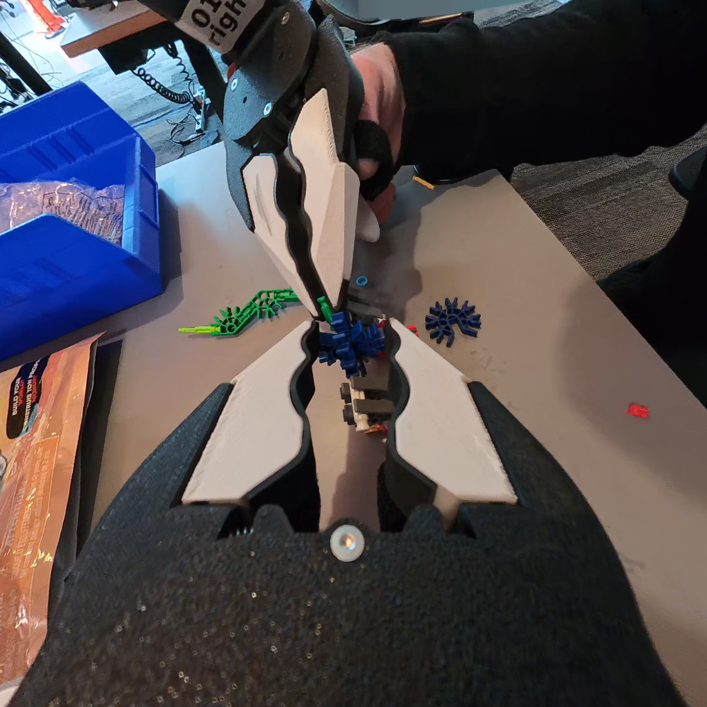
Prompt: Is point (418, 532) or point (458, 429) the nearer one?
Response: point (418, 532)

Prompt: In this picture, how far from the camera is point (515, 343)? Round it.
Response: 8 inches

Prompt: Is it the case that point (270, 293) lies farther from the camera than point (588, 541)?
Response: yes

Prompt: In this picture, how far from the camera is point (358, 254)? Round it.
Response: 10 inches

